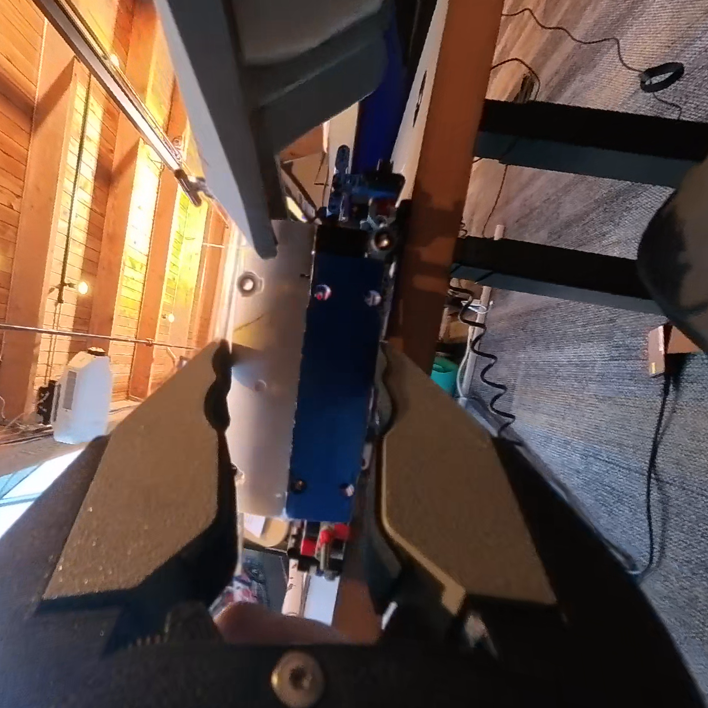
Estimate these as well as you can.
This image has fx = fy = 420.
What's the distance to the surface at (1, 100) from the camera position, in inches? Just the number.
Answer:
120
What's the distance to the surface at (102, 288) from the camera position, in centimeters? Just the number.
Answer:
461
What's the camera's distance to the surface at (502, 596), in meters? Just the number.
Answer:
0.06
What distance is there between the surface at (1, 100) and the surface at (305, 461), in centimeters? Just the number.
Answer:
438
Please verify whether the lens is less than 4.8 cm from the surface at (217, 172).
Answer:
no
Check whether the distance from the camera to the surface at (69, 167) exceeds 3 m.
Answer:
yes
